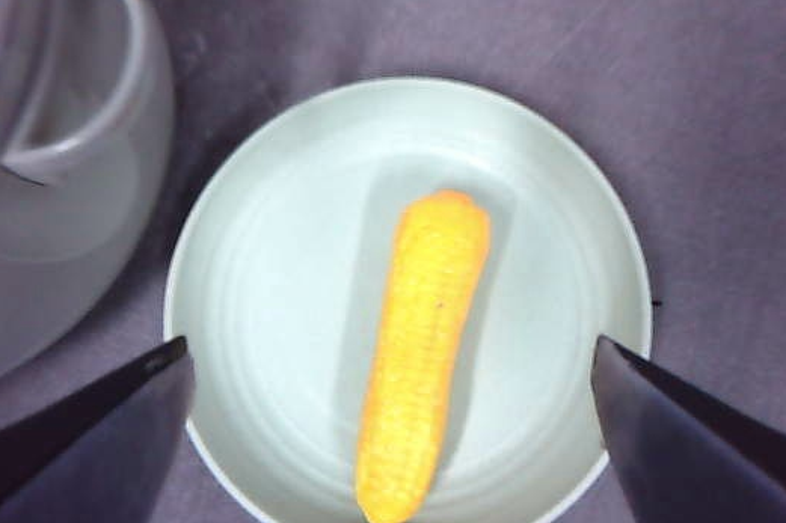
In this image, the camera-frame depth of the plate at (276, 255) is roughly 31.5 centimeters.
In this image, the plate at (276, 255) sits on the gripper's left.
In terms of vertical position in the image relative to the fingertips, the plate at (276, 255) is further up.
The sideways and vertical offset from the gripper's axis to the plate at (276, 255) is 5.4 centimeters left and 5.6 centimeters down.
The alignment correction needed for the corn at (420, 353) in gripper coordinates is 1.1 centimeters right and 7.1 centimeters down.
